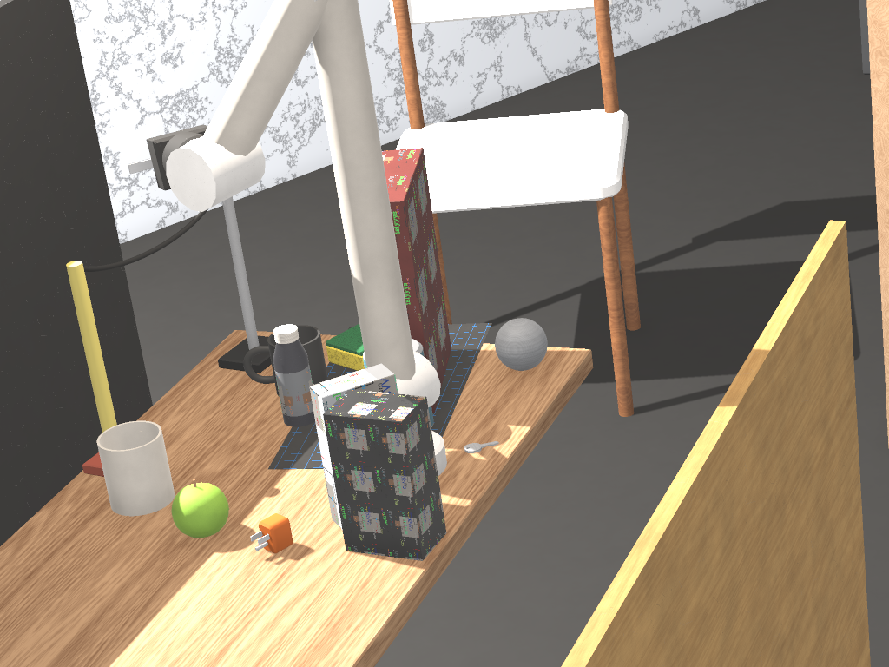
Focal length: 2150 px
(1) How far does the camera sit from the plug at (x=273, y=533)?
Solution: 240 cm
(2) Determine the additional camera distance of pixel (x=516, y=324) over the box at (x=385, y=473).
Solution: 41 cm
(3) how far apart the box at (x=385, y=473) and the ball at (x=521, y=344)
Solution: 45 cm
(4) Which is the far one, pixel (x=372, y=492) or pixel (x=543, y=336)?
Solution: pixel (x=543, y=336)
(5) Report the point-to-point distance between the bottle at (x=293, y=377) and the plug at (x=273, y=533).
Solution: 32 cm
